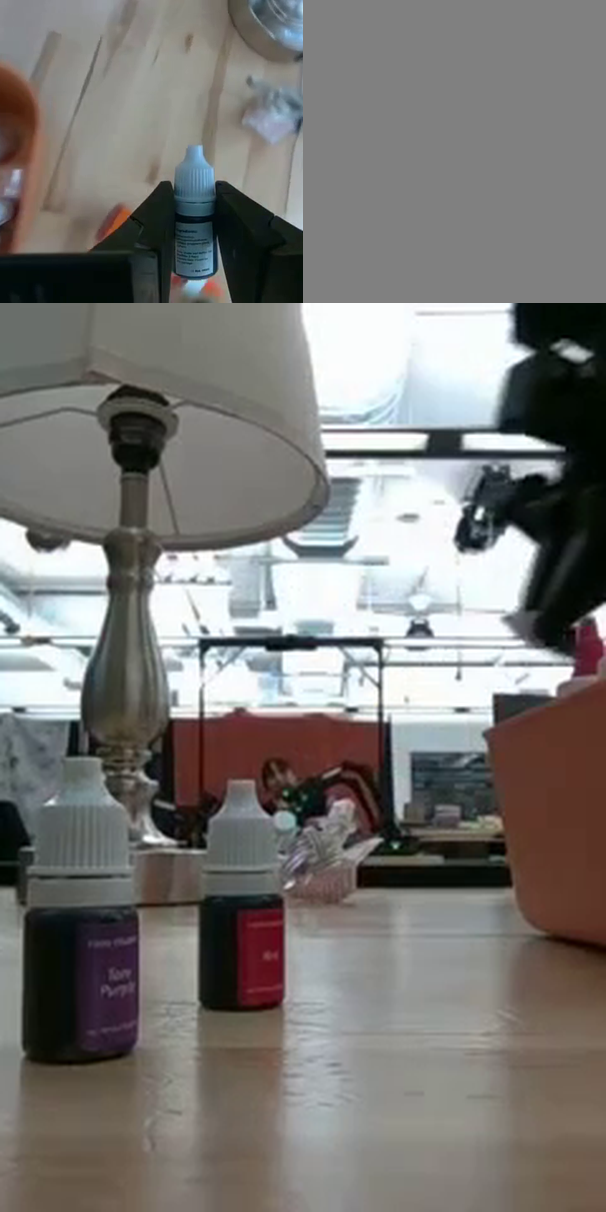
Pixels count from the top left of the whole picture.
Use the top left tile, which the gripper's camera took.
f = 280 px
sideways move needed to align with the white-capped bottle at x=193, y=220 in mm? Answer in JSON. Positive means right.
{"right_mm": -4}

Camera distance of the white-capped bottle at x=193, y=220 in mm? Answer in JSON.
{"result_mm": 95}

